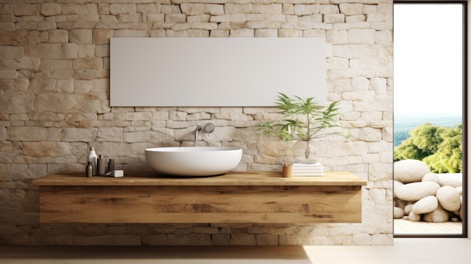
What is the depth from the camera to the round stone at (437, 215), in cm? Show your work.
Opposite edges: (422, 217), (449, 217)
Physical span parallel to the image plane ≈ 26.1 cm
Span in the image = 449 - 422 = 27 px
Focal length ≈ 460 px
Depth = focal length · physical span / span in the image = 460 · 26.1 / 27 = 444.7 cm
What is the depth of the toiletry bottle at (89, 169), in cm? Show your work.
Opposite edges: (89, 161), (89, 177)
Physical span parallel to the image plane ≈ 12.2 cm
Span in the image = 177 - 161 = 16 px
Depth = focal length · physical span / span in the image = 460 · 12.2 / 16 = 350.8 cm
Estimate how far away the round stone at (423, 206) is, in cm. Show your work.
Opposite edges: (411, 210), (438, 201)
Physical span parallel to the image plane ≈ 26.5 cm
Span in the image = √((438 - 411)² + (210 - 201)²) = 28 px
Depth = focal length · physical span / span in the image = 460 · 26.5 / 28 = 435.4 cm
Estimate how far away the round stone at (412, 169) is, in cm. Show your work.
Opposite edges: (393, 173), (429, 168)
Physical span parallel to the image plane ≈ 35.1 cm
Span in the image = √((429 - 393)² + (173 - 168)²) = 36 px
Depth = focal length · physical span / span in the image = 460 · 35.1 / 36 = 448.5 cm
